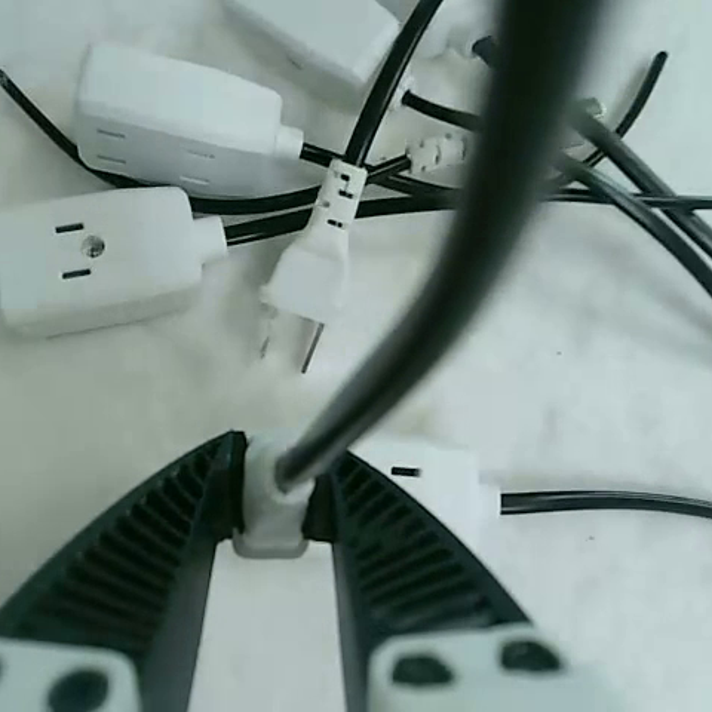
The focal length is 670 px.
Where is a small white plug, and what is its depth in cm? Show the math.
Location: (306, 288)
Endpoints: (289, 246), (347, 277)
Span in the image = √((347 − 289)² + (277 − 246)²) = 66 px
Real span ≈ 1.6 cm
Distance = focal length × real span ÷ span in the image = 670 × 1.6 ÷ 66 = 16.2 cm
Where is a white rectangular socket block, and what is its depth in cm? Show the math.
Location: (157, 119)
Endpoints: (78, 98), (299, 155)
Span in the image = √((299 − 78)² + (155 − 98)²) = 228 px
Real span ≈ 5.5 cm
Distance = focal length × real span ÷ span in the image = 670 × 5.5 ÷ 228 = 16.2 cm
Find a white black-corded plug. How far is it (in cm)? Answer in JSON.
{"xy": [330, 45], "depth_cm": 16.4}
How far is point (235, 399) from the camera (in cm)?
17.8
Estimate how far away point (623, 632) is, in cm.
17.0
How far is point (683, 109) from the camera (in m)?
0.201
